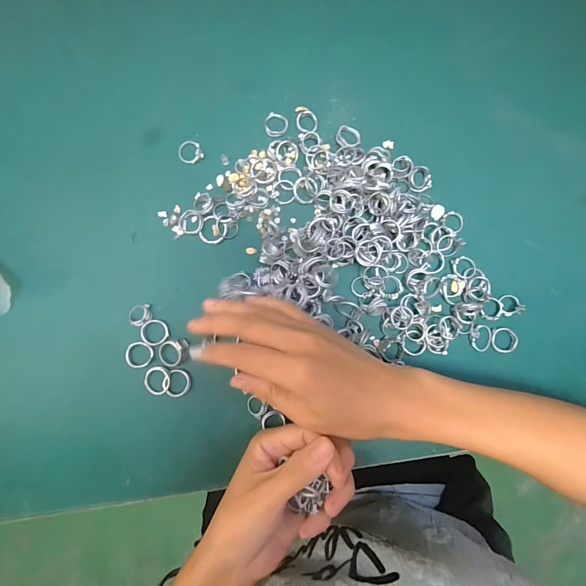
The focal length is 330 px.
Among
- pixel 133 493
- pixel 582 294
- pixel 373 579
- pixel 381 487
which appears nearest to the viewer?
pixel 373 579

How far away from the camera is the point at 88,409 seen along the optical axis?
11.21 inches

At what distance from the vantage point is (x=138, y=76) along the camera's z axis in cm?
31.3

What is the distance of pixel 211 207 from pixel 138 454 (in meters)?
0.218

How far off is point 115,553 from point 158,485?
0.954 metres

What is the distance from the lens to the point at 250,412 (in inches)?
11.09

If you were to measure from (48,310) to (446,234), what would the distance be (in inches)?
13.96

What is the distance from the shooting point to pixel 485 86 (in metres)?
0.332

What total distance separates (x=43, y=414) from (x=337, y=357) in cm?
25.8

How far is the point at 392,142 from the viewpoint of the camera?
31.6 centimetres

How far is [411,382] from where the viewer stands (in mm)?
217

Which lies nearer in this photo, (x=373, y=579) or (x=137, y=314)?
(x=373, y=579)

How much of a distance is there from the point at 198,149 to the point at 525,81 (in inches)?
13.11

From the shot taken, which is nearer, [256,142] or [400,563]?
[400,563]

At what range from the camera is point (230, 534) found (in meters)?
0.205

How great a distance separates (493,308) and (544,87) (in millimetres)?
235

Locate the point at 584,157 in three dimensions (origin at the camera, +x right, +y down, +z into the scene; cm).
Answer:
(28.5, -13.2, 32.7)

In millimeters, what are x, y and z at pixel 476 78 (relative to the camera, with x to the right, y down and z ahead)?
(182, -213, 332)

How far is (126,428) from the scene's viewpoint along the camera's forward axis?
0.284 metres

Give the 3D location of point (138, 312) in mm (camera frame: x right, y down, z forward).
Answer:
(-132, 17, 287)

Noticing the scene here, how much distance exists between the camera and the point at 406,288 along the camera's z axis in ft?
0.988

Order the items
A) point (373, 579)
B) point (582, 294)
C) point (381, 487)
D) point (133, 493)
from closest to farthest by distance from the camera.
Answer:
1. point (373, 579)
2. point (133, 493)
3. point (582, 294)
4. point (381, 487)

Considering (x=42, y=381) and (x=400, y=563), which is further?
(x=42, y=381)
